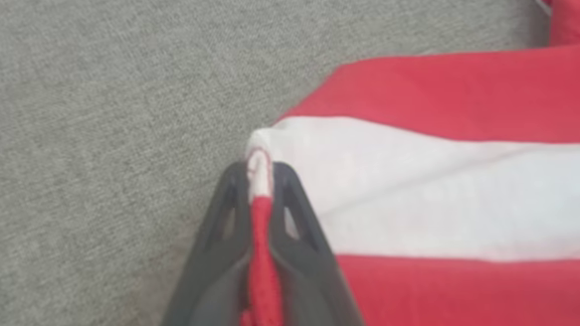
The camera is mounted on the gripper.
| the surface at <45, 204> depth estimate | 117 mm |
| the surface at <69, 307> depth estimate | 109 mm |
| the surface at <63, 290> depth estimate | 110 mm |
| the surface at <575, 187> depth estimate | 129 mm |
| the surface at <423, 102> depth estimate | 142 mm |
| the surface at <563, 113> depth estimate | 145 mm |
